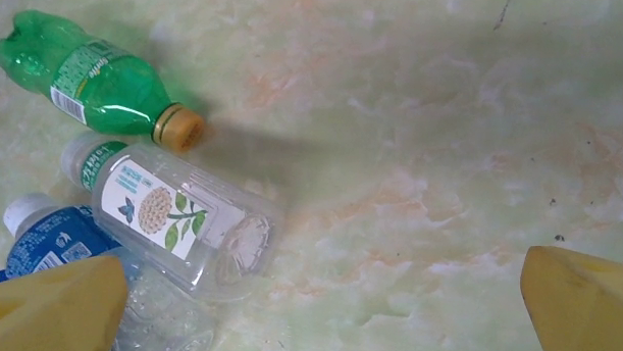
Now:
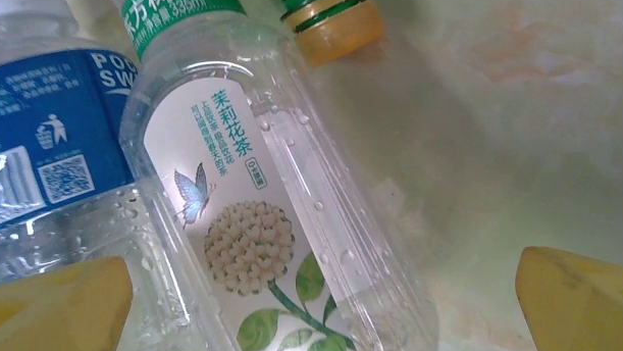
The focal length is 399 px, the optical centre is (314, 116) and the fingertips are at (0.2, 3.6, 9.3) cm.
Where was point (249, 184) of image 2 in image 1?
[146, 188]
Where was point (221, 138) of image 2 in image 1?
[130, 181]
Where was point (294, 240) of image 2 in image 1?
[169, 193]
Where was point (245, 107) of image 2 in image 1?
[135, 165]
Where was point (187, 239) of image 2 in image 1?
[133, 228]
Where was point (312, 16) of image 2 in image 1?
[160, 128]
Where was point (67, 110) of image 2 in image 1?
[68, 228]
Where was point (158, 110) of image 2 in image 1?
[103, 191]
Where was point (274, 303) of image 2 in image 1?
[172, 221]
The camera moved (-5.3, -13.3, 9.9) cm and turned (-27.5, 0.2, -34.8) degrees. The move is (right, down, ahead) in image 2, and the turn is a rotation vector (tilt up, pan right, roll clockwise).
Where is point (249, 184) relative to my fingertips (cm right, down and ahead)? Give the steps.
In image 1: (146, 188)
Lens distortion: small
Without the rotation = (146, 188) rotated by (27.5, -0.2, 34.8) degrees = (178, -119)
Parallax in y = -119 - 184 = -303 px
Pixels from centre = -119 - 116 = -235 px
Depth = (focal length · move down - pixels from centre · move ahead) / parallax = (399 · (-13.3) - (-235) · 9.9) / (-303) = (-5306.7 - (-2326.5)) / (-303) = -2980.2 / (-303) = 9.8 cm
Right of the camera = (x - centre x) · depth / focal length = (249 - 314) · 9.8 / 399 = -1.6 cm
Down from the camera = (y - centre y) · depth / focal length = (184 - 116) · 9.8 / 399 = 1.7 cm
From the fingertips = (right, down, depth) - fingertips = (-1.6, 1.7, 9.8) - (0.2, 3.6, 9.3) = (-1.8, -1.9, 0.5) cm
Between the fingers? maybe
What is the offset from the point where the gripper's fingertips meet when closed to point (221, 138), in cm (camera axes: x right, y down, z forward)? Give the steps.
In image 1: (130, 181)
Lens distortion: small
Without the rotation = (130, 181) rotated by (27.5, -0.2, 34.8) degrees = (165, -138)
Parallax in y = -138 - 138 = -276 px
Pixels from centre = -138 - 116 = -254 px
Depth = (focal length · move down - pixels from centre · move ahead) / parallax = (399 · (-13.3) - (-254) · 9.9) / (-276) = (-5306.7 - (-2514.6)) / (-276) = -2792.1 / (-276) = 10.1 cm
Right of the camera = (x - centre x) · depth / focal length = (221 - 314) · 10.1 / 399 = -2.4 cm
Down from the camera = (y - centre y) · depth / focal length = (138 - 116) · 10.1 / 399 = 0.6 cm
From the fingertips = (right, down, depth) - fingertips = (-2.4, 0.6, 10.1) - (0.2, 3.6, 9.3) = (-2.6, -3.0, 0.8) cm
Between the fingers? no
